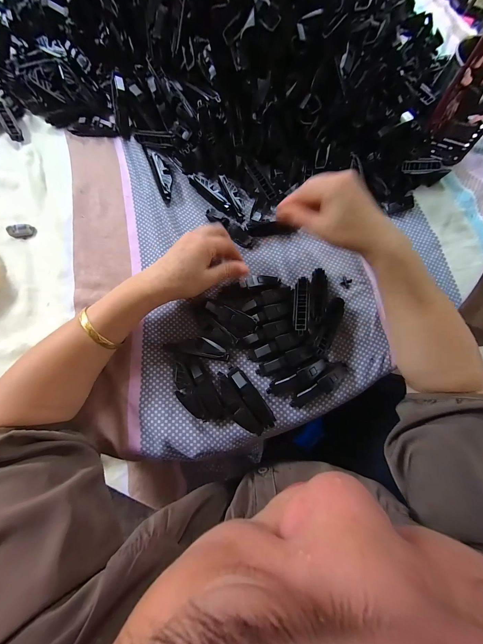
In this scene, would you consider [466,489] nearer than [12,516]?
No

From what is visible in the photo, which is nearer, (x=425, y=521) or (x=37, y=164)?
(x=425, y=521)

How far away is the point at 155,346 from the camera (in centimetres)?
30.2

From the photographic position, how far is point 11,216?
345 millimetres

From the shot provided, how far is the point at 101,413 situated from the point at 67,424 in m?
0.04

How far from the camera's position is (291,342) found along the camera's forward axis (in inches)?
11.36

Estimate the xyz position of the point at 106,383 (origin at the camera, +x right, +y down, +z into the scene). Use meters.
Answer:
(-0.160, 0.073, 0.291)

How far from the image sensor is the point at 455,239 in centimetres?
35.1

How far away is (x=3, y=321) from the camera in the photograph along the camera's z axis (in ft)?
1.04

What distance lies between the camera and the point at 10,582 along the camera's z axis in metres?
0.16

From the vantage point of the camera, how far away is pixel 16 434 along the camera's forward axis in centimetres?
20.8

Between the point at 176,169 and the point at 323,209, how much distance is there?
0.24 meters

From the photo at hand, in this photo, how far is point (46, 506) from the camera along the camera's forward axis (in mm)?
183

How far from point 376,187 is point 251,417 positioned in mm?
363

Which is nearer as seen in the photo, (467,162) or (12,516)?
(12,516)

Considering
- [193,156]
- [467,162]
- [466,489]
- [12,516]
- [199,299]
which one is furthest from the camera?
[467,162]

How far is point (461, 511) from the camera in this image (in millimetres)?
199

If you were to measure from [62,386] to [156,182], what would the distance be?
0.959 ft

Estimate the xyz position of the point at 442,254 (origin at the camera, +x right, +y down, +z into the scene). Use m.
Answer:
(0.283, -0.094, 0.346)

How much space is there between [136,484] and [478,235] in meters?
0.60

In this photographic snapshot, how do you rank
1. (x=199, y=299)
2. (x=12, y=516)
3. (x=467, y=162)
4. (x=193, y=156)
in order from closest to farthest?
(x=12, y=516), (x=199, y=299), (x=193, y=156), (x=467, y=162)

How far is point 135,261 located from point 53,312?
0.401 feet

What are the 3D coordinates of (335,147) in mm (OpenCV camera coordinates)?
(135, -251, 351)
